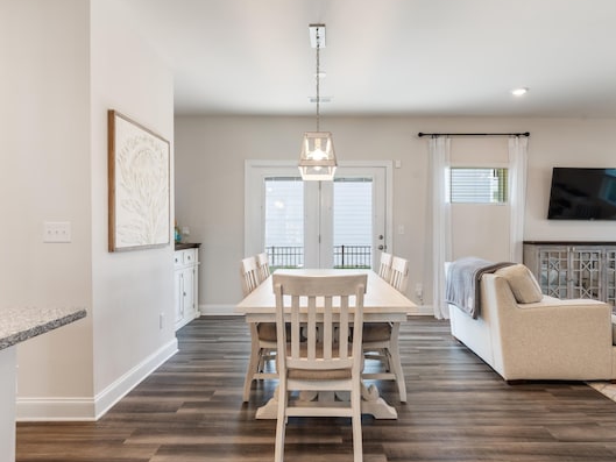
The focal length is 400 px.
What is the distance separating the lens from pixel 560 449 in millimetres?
2040

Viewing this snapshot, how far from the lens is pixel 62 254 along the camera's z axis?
2.46m

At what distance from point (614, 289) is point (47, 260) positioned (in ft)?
19.0

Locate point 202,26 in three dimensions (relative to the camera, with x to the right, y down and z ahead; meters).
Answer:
(-0.76, -1.47, 2.93)

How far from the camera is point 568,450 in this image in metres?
2.03

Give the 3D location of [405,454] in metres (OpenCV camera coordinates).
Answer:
(0.50, 1.14, 2.03)

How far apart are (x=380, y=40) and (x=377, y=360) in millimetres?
2539

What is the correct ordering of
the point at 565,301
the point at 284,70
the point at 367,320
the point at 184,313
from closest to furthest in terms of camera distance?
the point at 367,320 → the point at 565,301 → the point at 284,70 → the point at 184,313

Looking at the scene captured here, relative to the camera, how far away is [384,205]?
530 centimetres

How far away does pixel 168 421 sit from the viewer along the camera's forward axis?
8.00 ft

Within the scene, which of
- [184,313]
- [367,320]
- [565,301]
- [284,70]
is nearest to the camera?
[367,320]

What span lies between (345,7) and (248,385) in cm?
258

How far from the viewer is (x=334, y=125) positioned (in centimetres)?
533

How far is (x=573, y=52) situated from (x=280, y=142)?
333 centimetres

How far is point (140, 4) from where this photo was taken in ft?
8.80

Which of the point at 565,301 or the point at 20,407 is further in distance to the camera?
the point at 565,301

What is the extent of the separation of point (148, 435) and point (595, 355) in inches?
120

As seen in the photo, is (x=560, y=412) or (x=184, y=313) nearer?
(x=560, y=412)

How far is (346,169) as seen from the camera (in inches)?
209

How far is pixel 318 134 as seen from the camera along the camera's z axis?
2.86m

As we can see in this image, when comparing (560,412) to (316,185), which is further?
(316,185)

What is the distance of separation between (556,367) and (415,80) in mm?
2816

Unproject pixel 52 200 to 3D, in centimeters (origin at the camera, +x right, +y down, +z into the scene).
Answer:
(-151, -18, 246)
